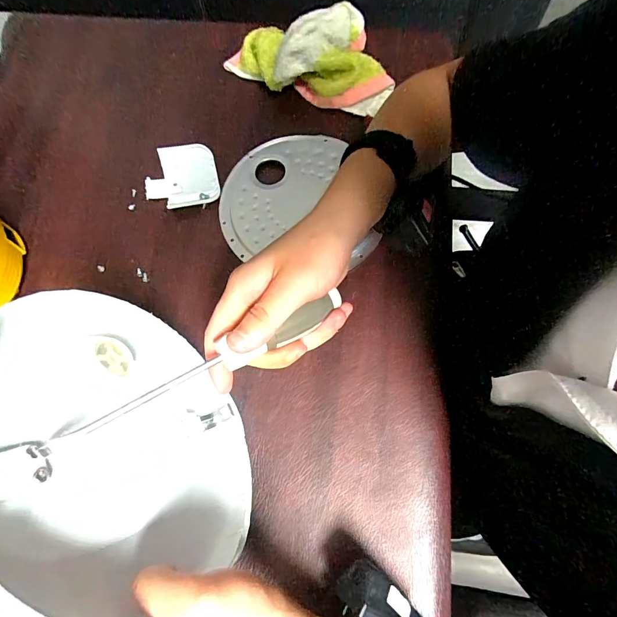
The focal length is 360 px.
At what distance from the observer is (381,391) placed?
0.337 meters

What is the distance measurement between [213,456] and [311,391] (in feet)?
0.337

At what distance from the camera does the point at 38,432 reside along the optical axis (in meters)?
0.197

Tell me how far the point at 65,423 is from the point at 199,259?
234 mm

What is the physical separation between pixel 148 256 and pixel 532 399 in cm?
38.4

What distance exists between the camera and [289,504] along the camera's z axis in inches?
12.16

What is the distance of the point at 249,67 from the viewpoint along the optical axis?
1.589 ft

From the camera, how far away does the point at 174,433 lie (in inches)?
11.29

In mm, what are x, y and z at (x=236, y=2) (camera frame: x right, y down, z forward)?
(-92, -393, 495)

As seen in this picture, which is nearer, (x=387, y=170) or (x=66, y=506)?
(x=66, y=506)

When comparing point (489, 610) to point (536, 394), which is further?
point (489, 610)

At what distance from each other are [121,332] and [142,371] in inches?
1.49

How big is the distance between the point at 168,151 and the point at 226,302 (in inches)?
11.44

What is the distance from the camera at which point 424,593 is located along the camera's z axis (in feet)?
0.922

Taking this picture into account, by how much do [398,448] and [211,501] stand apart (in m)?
0.163

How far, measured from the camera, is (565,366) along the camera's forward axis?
0.203 m

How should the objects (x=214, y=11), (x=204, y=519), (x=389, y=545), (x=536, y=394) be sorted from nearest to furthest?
1. (x=536, y=394)
2. (x=204, y=519)
3. (x=389, y=545)
4. (x=214, y=11)

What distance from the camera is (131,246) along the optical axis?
0.405 metres

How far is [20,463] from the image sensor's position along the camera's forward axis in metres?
0.178

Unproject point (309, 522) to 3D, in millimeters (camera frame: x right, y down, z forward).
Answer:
(1, 185, 303)

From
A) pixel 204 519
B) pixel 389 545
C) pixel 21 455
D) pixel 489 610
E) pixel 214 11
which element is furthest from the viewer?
pixel 214 11

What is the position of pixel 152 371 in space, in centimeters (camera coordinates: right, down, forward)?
(-13.3, 5.5, 31.1)

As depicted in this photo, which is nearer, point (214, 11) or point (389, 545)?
point (389, 545)
